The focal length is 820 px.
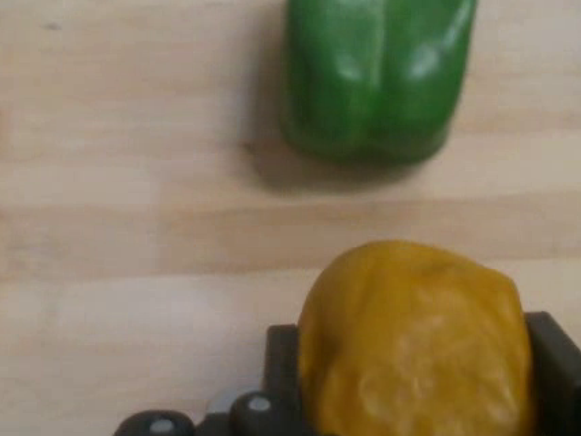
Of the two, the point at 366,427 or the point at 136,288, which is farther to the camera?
the point at 136,288

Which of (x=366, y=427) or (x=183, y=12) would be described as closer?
(x=366, y=427)

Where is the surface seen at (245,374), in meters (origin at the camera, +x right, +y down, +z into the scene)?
(-0.016, 0.056, 0.290)

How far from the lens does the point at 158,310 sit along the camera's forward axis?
299 millimetres

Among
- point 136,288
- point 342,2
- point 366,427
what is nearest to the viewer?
point 366,427

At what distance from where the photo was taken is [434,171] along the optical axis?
1.011ft

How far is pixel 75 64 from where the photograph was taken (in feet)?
1.078

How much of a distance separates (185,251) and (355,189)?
6.8 cm

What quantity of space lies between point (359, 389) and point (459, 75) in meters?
0.153

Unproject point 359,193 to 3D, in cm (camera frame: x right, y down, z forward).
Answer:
(2.6, -0.9, 30.7)

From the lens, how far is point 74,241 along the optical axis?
1.010ft

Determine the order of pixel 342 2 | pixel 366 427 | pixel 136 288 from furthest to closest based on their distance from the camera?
pixel 136 288, pixel 342 2, pixel 366 427

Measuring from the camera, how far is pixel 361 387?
0.149 metres

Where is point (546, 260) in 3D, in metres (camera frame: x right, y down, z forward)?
(0.090, 0.015, 0.296)

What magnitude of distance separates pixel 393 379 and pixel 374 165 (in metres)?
0.166

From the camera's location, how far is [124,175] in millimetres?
314

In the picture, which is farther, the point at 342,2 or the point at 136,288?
the point at 136,288

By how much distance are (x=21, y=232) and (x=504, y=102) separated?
189 mm

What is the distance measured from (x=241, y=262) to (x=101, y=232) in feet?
0.180

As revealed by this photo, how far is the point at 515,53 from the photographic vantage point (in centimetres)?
32.0

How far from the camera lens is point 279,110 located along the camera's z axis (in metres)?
0.317

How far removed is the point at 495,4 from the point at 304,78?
101mm

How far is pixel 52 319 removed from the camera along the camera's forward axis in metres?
0.300
